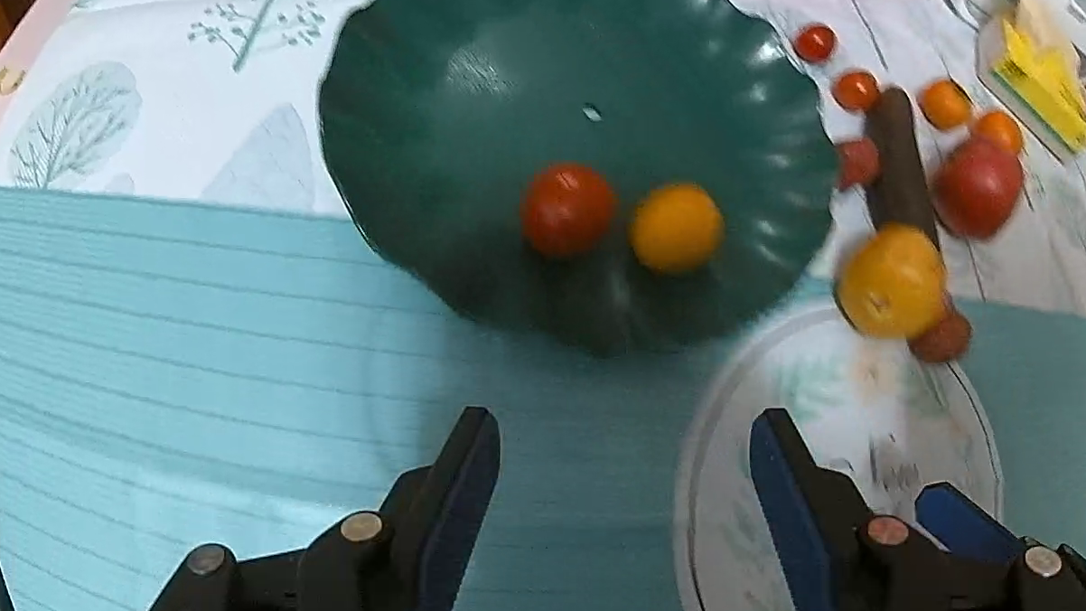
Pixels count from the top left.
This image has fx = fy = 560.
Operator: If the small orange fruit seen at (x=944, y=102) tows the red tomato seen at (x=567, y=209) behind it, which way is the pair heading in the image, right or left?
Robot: right
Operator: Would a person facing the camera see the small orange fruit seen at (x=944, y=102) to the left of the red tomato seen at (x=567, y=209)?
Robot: yes
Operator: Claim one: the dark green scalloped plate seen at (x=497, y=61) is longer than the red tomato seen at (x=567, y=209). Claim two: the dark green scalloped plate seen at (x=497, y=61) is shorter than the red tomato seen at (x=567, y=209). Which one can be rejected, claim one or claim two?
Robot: claim two
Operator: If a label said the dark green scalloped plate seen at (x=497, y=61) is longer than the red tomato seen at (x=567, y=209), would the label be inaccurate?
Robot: no
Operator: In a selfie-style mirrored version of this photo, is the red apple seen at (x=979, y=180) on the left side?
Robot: yes
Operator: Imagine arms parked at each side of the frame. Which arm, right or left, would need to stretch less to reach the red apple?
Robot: right
